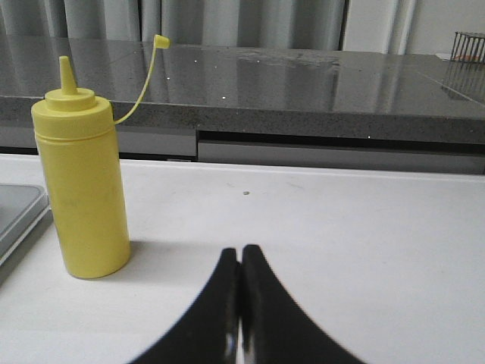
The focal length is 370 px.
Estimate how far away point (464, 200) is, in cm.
51.6
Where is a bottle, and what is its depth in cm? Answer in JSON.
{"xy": [76, 139], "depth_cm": 29.9}
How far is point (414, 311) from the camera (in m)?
0.336
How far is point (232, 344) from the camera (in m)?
0.068
